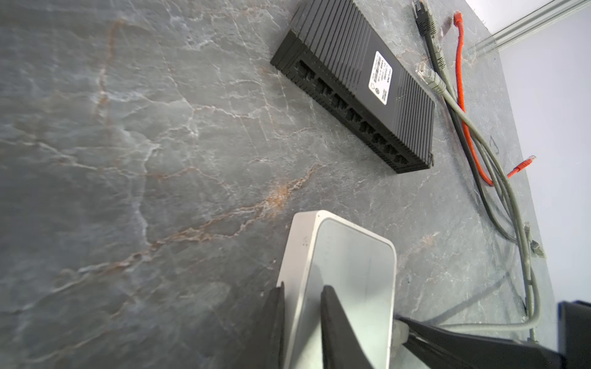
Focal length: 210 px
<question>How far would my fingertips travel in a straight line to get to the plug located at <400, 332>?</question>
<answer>~98 millimetres.</answer>
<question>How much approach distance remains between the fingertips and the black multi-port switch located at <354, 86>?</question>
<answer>~80 millimetres.</answer>
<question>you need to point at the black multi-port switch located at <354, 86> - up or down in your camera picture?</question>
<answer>Up.</answer>
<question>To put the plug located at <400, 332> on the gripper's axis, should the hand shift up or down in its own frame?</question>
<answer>Down.</answer>
